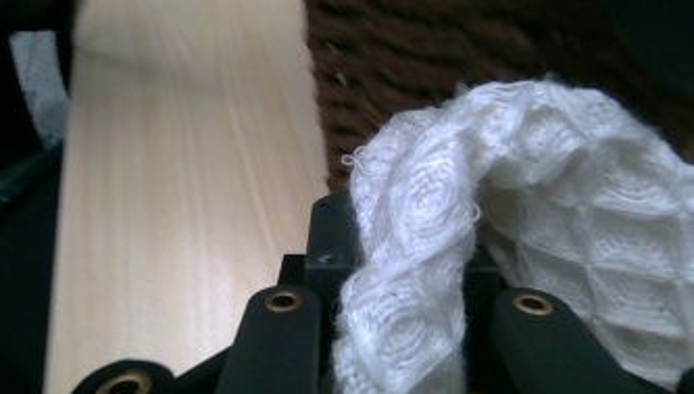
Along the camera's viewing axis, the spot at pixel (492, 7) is 8.6 cm out.
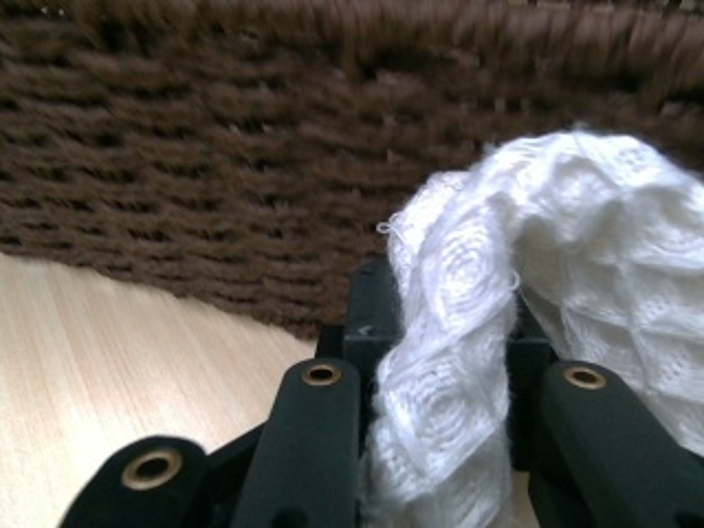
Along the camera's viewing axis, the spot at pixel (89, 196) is 15.1 cm out.
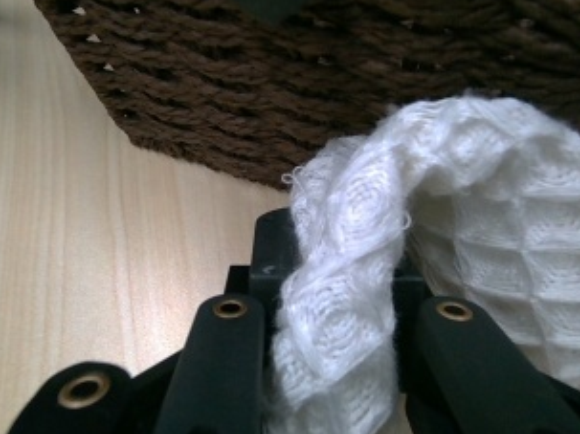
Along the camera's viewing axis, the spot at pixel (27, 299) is 14.5 cm out.
